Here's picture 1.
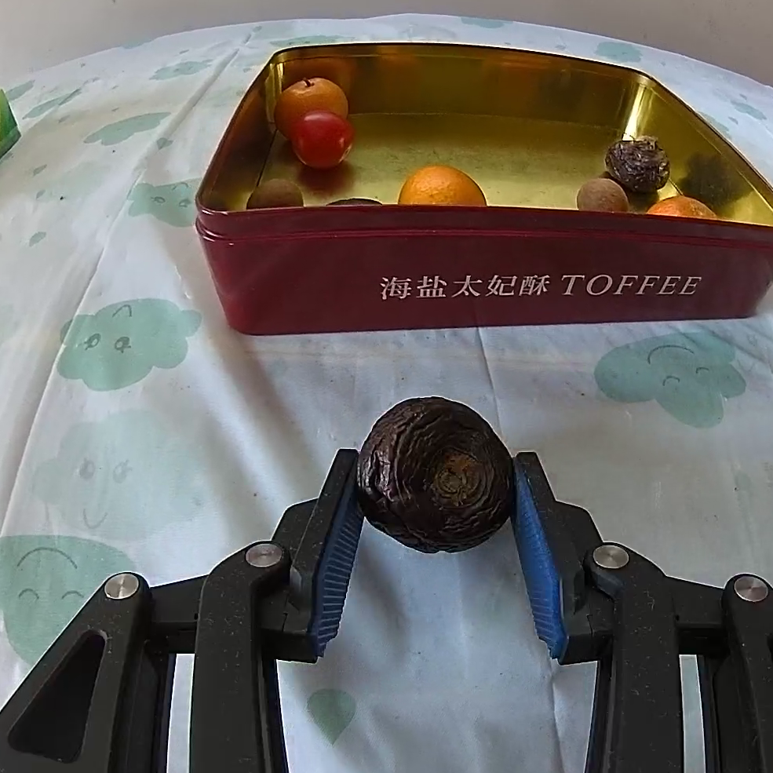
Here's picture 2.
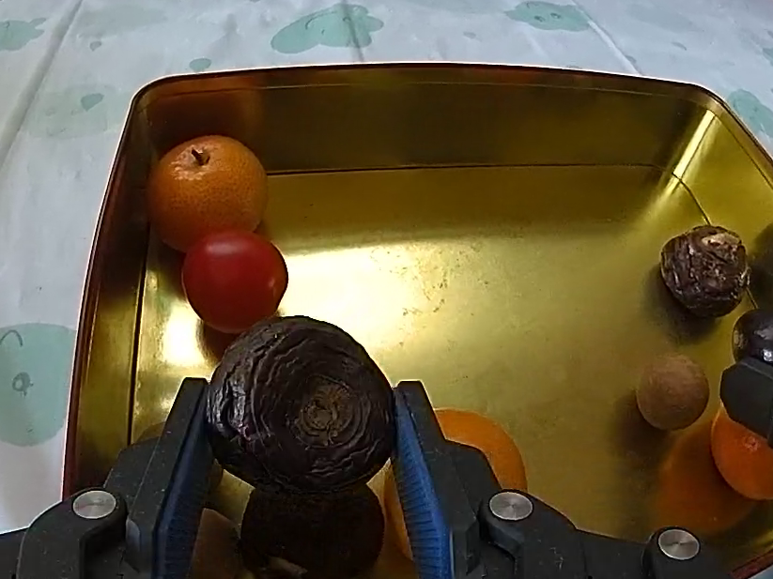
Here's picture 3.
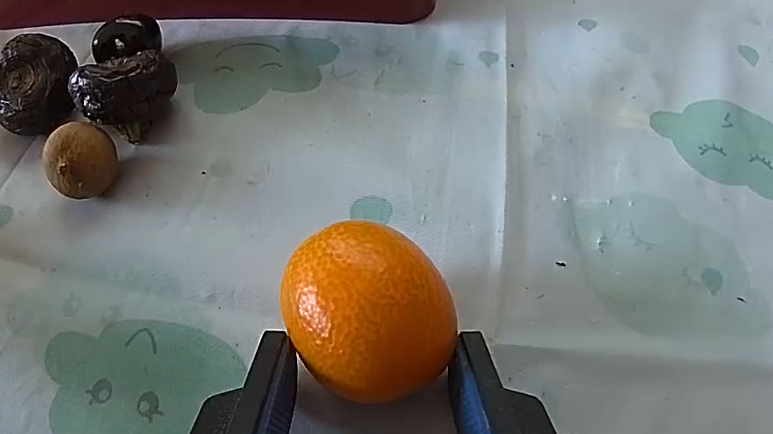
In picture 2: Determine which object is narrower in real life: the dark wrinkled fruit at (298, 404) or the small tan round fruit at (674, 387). small tan round fruit
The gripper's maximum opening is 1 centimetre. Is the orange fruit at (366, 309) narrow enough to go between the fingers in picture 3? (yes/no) No
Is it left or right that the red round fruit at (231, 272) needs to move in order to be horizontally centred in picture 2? right
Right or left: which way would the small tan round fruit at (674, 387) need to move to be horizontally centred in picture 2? left
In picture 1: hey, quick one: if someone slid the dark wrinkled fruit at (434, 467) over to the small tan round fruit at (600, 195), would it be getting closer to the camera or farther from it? farther
